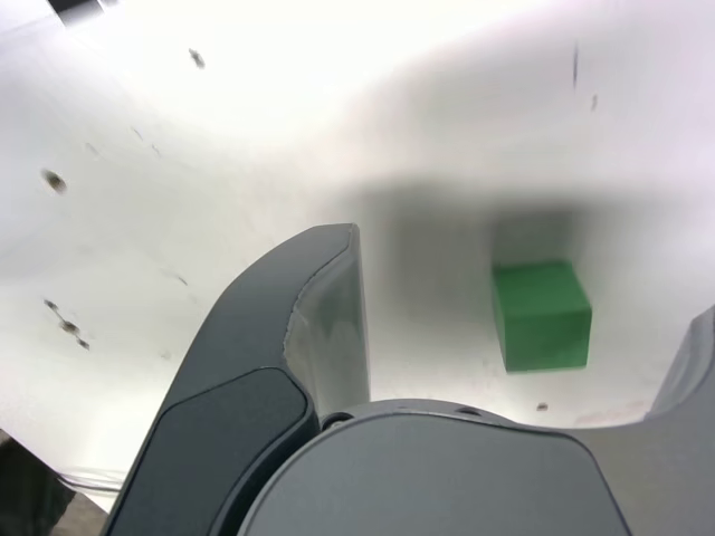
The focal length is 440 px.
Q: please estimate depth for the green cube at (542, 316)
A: Looks like 204 millimeters.
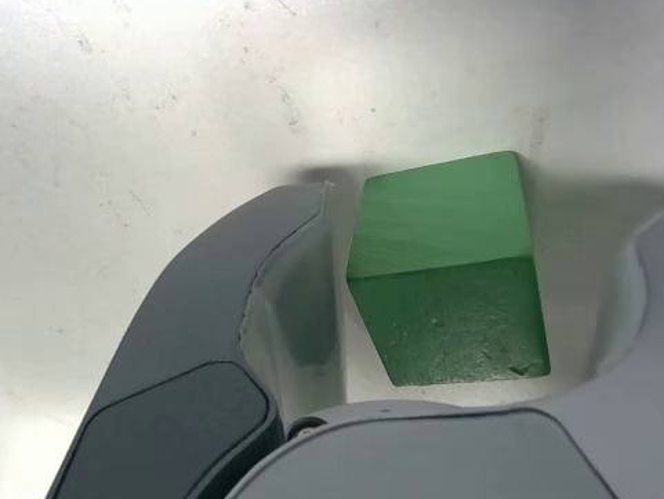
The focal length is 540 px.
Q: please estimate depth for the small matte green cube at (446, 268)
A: Looks like 107 millimeters.
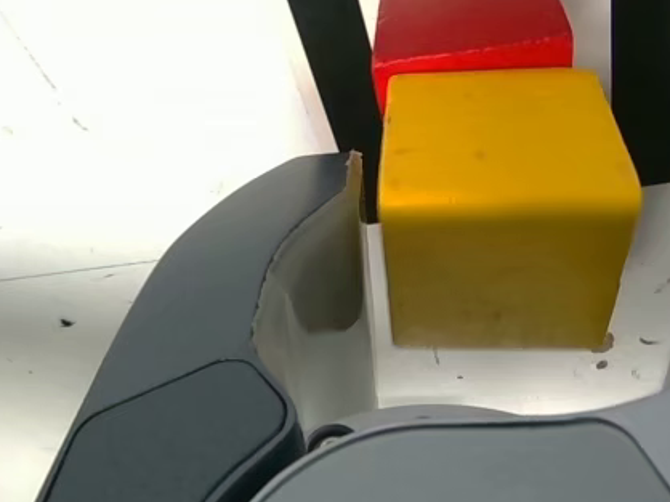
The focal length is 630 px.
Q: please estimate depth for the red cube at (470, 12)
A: Looks like 133 millimeters.
